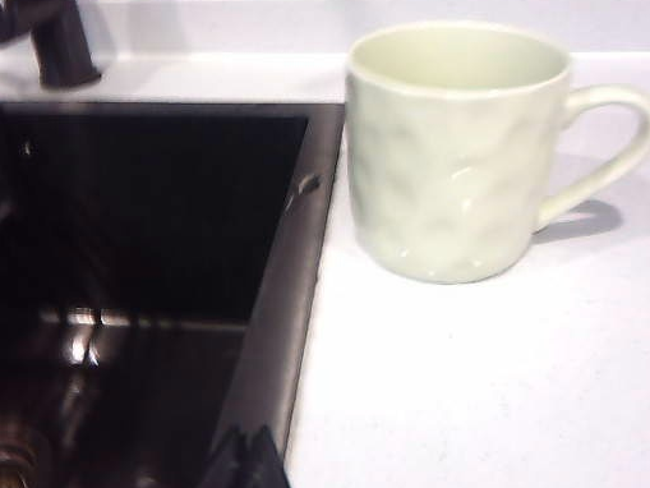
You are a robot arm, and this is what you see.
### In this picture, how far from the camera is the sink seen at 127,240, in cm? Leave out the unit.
47.6

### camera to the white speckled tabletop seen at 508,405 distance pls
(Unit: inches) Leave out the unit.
8.2

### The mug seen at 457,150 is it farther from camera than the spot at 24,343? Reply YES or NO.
NO

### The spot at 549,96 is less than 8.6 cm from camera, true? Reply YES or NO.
NO

